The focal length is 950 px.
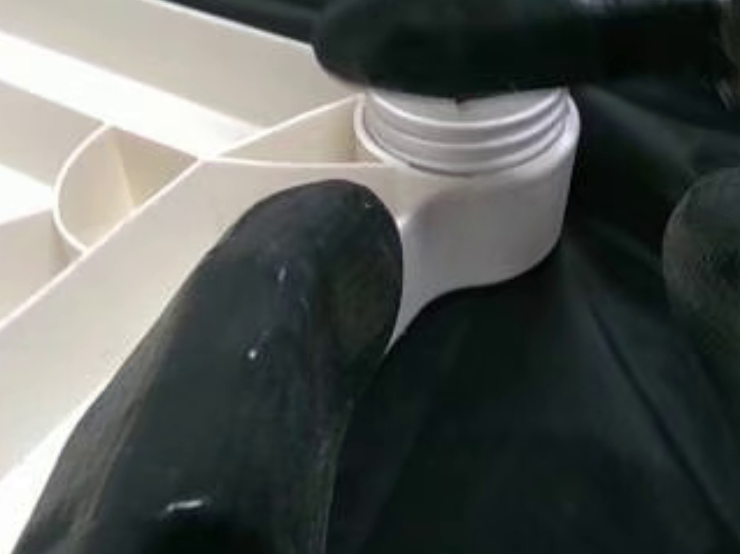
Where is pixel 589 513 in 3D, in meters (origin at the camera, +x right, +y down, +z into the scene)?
(0.041, 0.044, 0.176)

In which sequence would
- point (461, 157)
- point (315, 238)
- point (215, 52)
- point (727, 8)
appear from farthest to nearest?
point (215, 52)
point (461, 157)
point (727, 8)
point (315, 238)

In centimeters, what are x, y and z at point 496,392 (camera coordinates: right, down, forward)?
(2.7, 2.4, 19.7)

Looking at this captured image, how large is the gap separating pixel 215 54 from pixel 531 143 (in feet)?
0.379

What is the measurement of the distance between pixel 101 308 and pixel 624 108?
6.15 inches

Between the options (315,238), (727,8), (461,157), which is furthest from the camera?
(461,157)

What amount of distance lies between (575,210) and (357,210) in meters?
0.159

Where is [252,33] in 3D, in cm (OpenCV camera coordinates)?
(-3.5, -7.2, 27.1)

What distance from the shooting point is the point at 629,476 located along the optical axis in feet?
0.598

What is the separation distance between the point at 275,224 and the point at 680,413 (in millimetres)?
137

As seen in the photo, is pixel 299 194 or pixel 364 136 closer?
pixel 299 194

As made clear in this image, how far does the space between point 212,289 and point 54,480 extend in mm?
17

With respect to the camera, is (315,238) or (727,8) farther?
(727,8)

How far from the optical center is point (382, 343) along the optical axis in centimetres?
10.0

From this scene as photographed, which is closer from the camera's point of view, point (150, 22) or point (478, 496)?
point (478, 496)

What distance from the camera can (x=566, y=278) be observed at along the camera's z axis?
0.224m

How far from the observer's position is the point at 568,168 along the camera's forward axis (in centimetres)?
22.5

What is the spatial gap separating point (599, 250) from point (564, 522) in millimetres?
79

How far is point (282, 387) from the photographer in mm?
64

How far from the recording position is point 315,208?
0.088 meters

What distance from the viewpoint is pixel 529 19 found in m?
0.167

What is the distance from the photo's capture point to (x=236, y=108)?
0.939ft

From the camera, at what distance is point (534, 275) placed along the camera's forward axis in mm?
224
